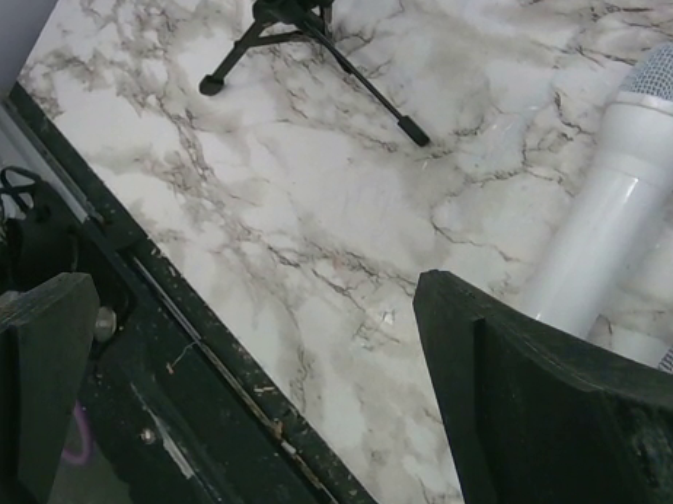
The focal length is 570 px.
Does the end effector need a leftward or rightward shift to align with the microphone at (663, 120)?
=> Right
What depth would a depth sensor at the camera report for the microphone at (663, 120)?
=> About 241 mm
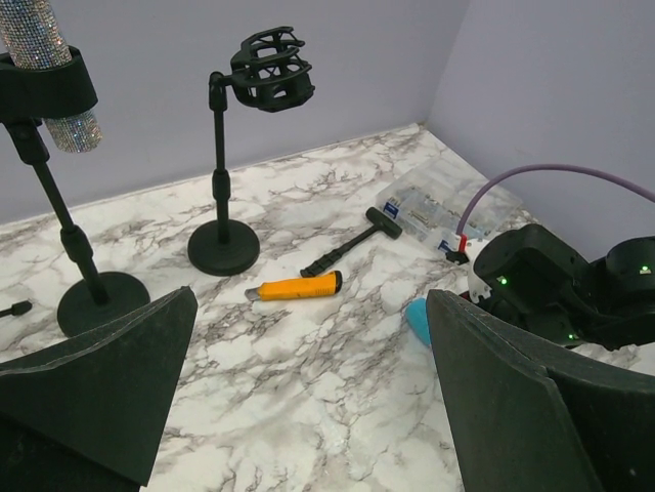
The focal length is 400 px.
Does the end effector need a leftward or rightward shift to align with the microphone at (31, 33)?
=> Left
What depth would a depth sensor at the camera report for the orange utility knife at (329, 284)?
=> About 592 mm
